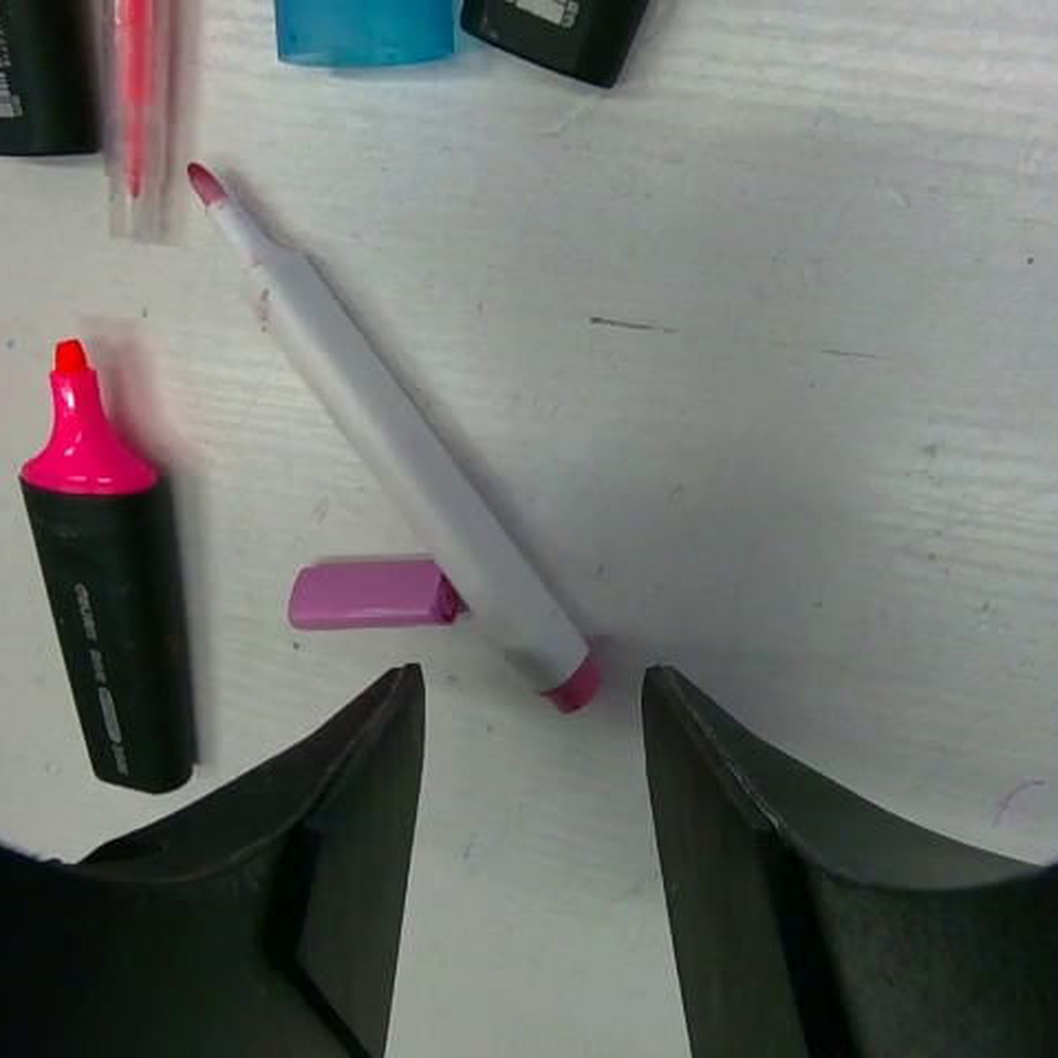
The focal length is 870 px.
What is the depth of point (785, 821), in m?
0.082
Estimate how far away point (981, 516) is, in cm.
13.5
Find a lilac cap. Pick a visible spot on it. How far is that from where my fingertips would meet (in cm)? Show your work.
Where the fingertips would meet: at (531, 647), depth ~ 14.9 cm
Lilac cap: at (402, 594), depth ~ 16.0 cm
Ahead = object depth - fingertip depth = 16.0 - 14.9 = 1.1 cm
Right of the fingertips ~ -2.4 cm
Down from the fingertips ~ -0.8 cm
Total distance = sqrt(ahead**2 + right**2 + down**2) = sqrt(1.1**2 + (-2.4)**2 + (-0.8)**2) = 2.8 cm
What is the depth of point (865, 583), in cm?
14.4
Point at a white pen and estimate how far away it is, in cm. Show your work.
Location: (294, 303)
Edges: (194, 166), (583, 703)
Apparent size = sqrt((583 - 194)**2 + (703 - 166)**2) = 663 px
Physical size ~ 11.4 cm
Depth = focal length * physical size / apparent size = 870 * 11.4 / 663 = 15.0 cm
